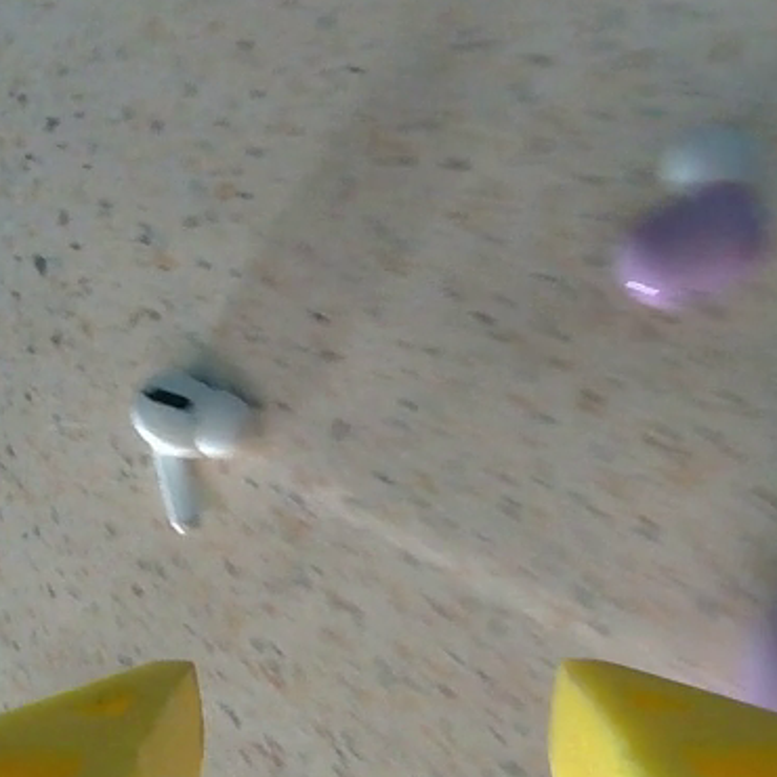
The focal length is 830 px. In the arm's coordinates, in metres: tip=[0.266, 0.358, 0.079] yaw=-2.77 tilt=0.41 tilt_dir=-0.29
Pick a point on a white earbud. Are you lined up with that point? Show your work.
White earbud: at (187, 418)
Spot straight below the gripper: (486, 513)
Error right in the picture ≈ -0.055 m
Error up in the picture ≈ 0.017 m
Picture right, in the arm's axes = (cos(yaw), sin(yaw)) = (cos(-2.77), sin(-2.77)) = (-0.932, -0.363)
Picture up, in the arm's axes = (-sin(yaw), cos(yaw)) = (0.363, -0.932)
Move = error right × picture right + error up × picture up = -0.055 × (-0.932, -0.363) + 0.017 × (0.363, -0.932) = (0.057, 0.004) m
Target = tip + move = (0.266, 0.358) + (0.057, 0.004) = (0.323, 0.362) m
Length of the move = √(0.057² + 0.004²) = 0.057 m
Lined up (within 0.02 m)? 0.057 ≥ 0.02, so no
